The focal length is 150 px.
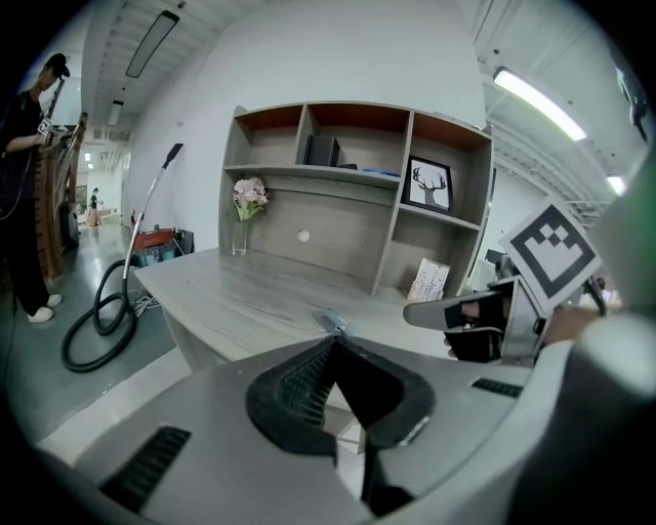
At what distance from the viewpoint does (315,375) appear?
79 millimetres

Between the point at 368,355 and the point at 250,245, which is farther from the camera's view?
the point at 250,245

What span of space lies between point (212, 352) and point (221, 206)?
20.88 inches

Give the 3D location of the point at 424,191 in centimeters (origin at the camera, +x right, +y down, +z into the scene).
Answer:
(27.3, -20.4, 38.8)

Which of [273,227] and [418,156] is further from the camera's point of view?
[273,227]

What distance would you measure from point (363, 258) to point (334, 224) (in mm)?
165

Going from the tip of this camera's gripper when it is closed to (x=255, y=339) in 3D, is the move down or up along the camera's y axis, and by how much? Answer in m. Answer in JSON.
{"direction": "down", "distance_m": 0.078}

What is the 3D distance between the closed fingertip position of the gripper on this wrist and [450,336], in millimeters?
132

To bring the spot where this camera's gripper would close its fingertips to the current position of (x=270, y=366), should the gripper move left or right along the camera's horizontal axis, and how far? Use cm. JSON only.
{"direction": "left", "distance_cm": 3.8}

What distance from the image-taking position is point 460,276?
0.381 meters

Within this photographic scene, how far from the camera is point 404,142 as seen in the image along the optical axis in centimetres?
36.1

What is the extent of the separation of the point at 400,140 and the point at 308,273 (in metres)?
0.562

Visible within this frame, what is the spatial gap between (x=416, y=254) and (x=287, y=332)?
480mm

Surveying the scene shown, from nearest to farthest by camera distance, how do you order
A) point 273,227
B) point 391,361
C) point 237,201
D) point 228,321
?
point 391,361 → point 228,321 → point 237,201 → point 273,227

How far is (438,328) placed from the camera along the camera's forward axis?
12.2 centimetres

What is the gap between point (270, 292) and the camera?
0.372m

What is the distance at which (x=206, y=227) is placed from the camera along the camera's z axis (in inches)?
31.93

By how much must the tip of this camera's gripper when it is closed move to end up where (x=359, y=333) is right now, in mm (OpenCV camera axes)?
(48, 92, 180)

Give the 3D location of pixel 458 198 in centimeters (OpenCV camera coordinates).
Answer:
(43.5, -21.5, 41.8)

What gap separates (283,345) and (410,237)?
49.5 cm

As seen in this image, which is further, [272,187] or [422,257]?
[272,187]

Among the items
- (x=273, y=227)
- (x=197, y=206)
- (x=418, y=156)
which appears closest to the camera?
(x=418, y=156)

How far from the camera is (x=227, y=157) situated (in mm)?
453

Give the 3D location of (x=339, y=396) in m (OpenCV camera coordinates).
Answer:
(0.011, 0.177, 0.165)

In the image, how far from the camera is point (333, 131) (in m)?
0.466

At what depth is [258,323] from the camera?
0.869 feet

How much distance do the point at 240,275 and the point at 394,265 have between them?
51.2 centimetres
